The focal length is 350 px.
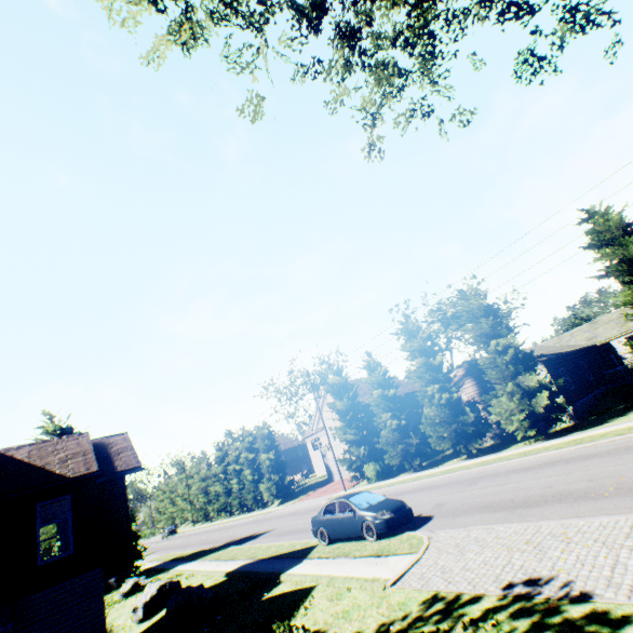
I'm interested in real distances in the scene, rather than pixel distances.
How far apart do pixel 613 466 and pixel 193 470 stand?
2906 inches

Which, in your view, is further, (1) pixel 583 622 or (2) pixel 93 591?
(2) pixel 93 591

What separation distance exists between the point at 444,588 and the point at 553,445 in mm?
13888

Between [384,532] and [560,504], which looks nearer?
[560,504]

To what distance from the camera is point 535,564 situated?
7038 mm

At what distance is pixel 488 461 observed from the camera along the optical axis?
20.0 metres

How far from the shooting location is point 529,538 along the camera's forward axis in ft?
27.1

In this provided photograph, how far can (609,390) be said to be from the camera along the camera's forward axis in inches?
1108

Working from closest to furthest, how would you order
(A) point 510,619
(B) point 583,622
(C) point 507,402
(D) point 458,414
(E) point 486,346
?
1. (B) point 583,622
2. (A) point 510,619
3. (C) point 507,402
4. (E) point 486,346
5. (D) point 458,414

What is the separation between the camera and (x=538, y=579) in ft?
21.4

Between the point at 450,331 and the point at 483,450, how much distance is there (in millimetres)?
30507

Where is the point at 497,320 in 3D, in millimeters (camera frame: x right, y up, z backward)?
(12037, -279, -22556)

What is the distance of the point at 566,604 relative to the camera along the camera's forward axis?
5.56 meters

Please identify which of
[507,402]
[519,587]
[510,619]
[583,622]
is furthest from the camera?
[507,402]

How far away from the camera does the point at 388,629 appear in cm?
686

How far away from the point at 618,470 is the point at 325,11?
16062 mm

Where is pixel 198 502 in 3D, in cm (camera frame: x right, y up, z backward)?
(-2282, -3629, -6833)

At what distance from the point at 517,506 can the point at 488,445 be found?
1774 cm

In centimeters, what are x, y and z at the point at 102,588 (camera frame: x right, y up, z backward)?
(-793, -1011, -1321)

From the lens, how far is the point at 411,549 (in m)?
10.5

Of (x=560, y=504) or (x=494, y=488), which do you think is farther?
(x=494, y=488)

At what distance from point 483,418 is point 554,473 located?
12.5 m

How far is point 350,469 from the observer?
3393 centimetres
